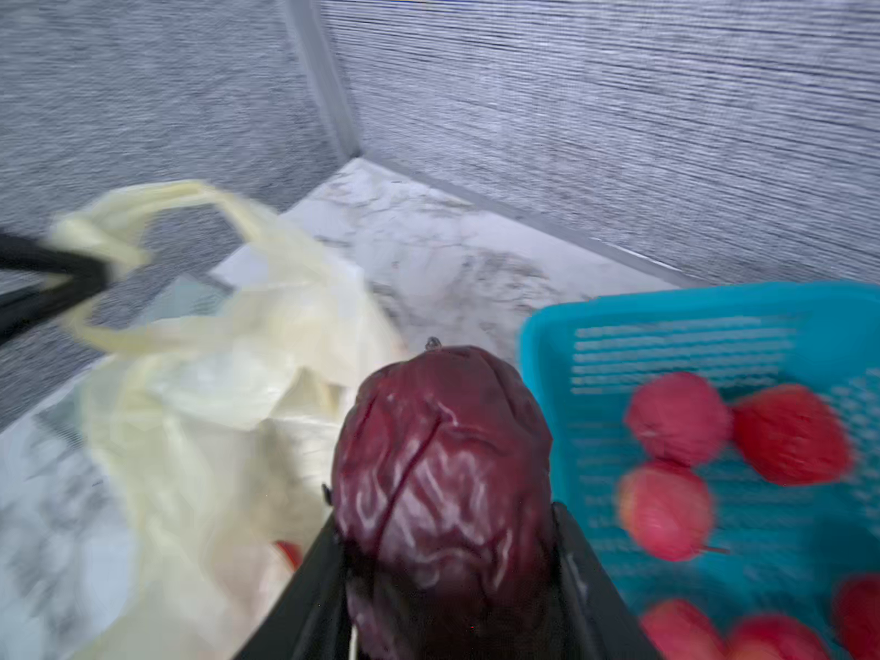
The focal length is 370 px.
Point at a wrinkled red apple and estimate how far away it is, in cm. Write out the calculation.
Pixel: (665, 502)
Edges: (637, 543), (695, 474)
Apparent size = √((695 − 637)² + (543 − 474)²) = 90 px
Physical size ≈ 6.2 cm
Depth = focal length × physical size ÷ apparent size = 370 × 6.2 ÷ 90 = 25.5 cm
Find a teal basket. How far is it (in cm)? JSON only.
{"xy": [841, 337], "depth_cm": 28.5}
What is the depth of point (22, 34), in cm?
36.5
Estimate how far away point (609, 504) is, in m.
0.306
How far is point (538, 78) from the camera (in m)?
0.406
